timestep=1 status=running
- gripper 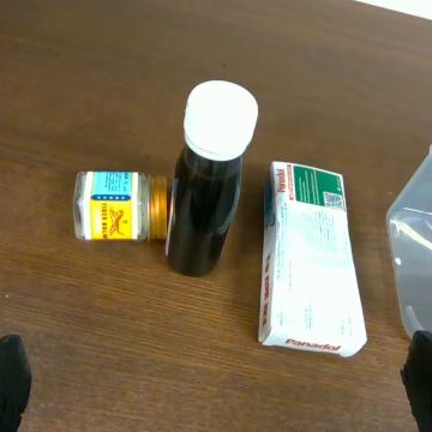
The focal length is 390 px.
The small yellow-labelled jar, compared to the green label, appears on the left side in the image.
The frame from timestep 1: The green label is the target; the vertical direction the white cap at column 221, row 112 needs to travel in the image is down.
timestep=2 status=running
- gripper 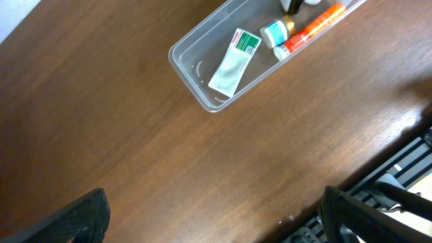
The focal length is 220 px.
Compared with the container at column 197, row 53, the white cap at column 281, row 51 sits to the right in the photo.
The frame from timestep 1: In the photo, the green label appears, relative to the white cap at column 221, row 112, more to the right.
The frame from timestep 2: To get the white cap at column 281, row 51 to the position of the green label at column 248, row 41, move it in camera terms 0.058 metres left, 0.023 metres up and 0.010 metres forward.
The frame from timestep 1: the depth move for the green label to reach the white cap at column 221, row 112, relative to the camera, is closer
